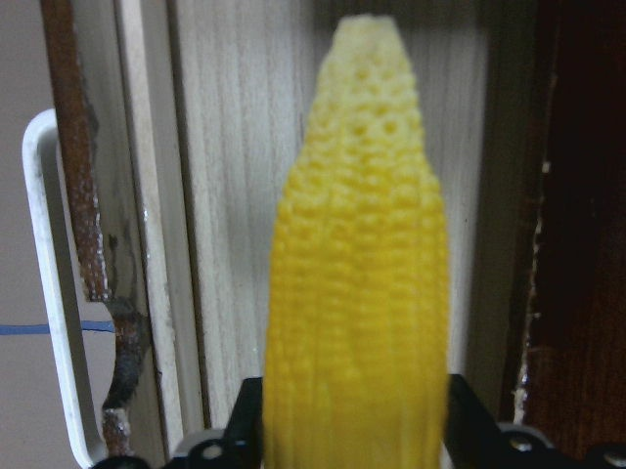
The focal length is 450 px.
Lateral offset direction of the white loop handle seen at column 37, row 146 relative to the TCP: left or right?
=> Looks like left.
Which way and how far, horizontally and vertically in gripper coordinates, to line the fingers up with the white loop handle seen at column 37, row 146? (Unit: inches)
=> It's 4.7 inches left and 3.5 inches up in the gripper's frame.
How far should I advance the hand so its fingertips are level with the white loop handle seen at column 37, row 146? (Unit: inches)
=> Estimated 0.9 inches.
